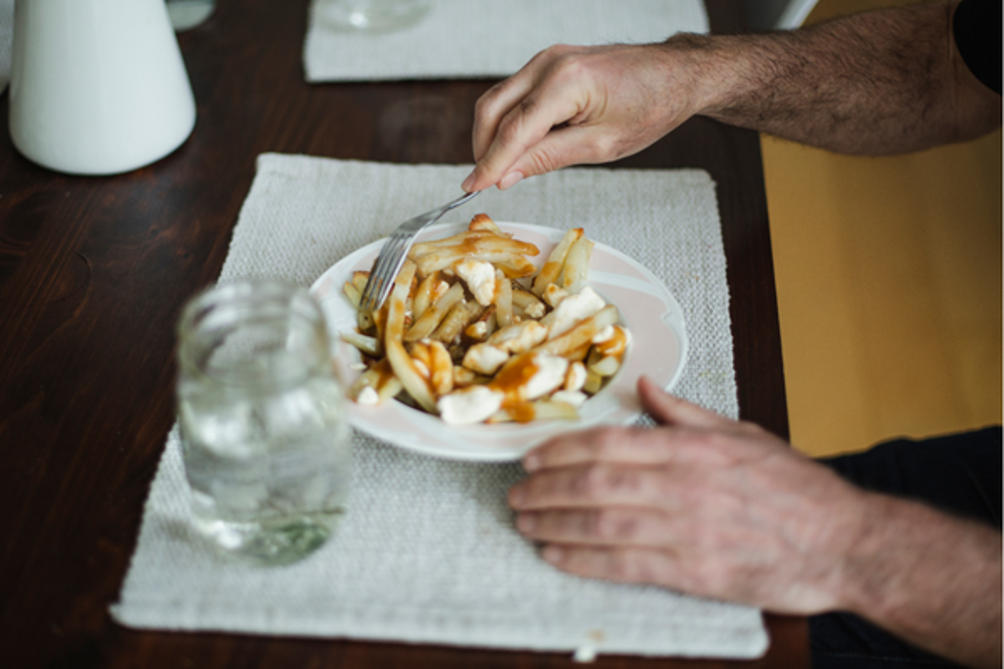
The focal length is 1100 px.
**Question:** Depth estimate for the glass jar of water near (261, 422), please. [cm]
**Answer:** 54.3 cm, roughly.

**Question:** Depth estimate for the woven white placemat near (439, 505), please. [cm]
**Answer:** 62.0 cm, roughly.

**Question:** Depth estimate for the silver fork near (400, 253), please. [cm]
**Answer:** 71.2 cm, roughly.

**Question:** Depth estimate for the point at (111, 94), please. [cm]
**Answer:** 79.6 cm, roughly.

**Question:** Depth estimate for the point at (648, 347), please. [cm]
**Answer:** 66.7 cm, roughly.

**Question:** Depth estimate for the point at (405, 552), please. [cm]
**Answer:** 59.7 cm, roughly.

